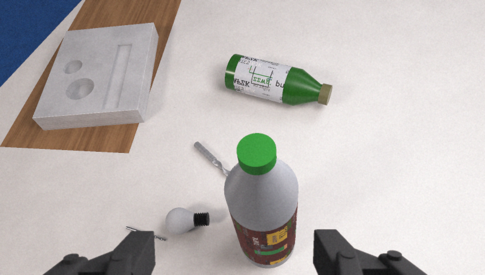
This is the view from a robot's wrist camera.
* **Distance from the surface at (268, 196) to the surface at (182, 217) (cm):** 17.8
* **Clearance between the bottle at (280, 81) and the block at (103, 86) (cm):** 13.1
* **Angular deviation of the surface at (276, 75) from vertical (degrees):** 68
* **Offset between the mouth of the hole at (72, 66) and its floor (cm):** 0.7
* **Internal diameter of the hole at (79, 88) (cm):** 4.6
